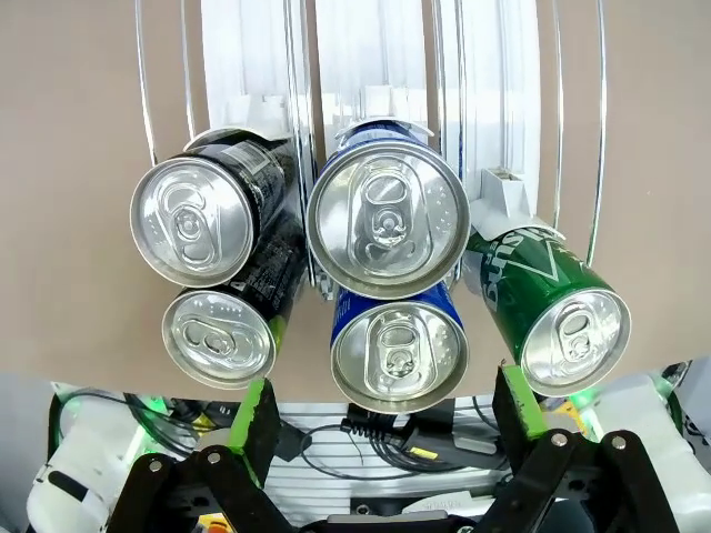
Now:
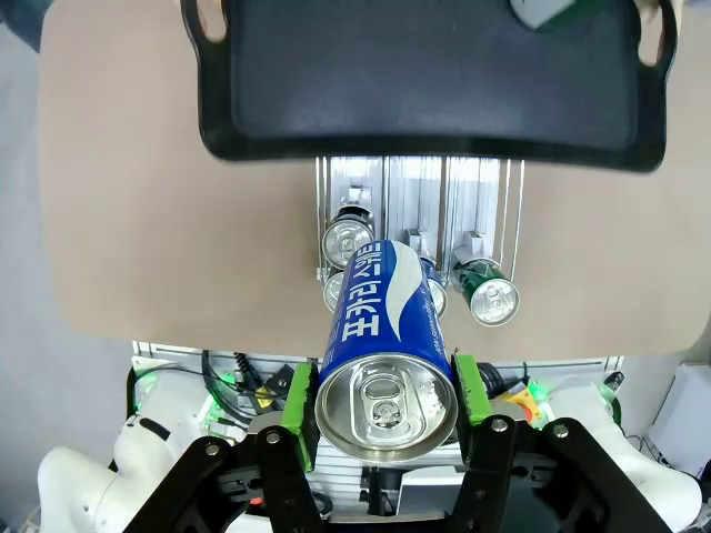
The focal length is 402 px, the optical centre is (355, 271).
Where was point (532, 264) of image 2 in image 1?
[601, 227]
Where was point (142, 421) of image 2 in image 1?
[52, 475]
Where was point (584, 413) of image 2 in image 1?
[645, 426]
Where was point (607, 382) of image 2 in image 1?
[666, 375]
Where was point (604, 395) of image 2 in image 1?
[661, 391]
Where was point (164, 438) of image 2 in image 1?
[80, 497]
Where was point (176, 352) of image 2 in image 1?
hidden
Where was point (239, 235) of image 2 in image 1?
[87, 218]
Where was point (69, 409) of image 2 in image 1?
hidden
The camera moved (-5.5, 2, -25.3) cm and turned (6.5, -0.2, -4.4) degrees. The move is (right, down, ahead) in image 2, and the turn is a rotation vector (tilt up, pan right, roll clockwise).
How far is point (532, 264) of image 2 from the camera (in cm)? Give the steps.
Match in image 1: (601, 227)
Lens distortion: too large to triangulate
Depth ≈ 52.1 cm
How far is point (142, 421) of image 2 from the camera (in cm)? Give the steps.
Match in image 1: (52, 475)
Lens distortion: too large to triangulate
Depth ≈ 59.7 cm
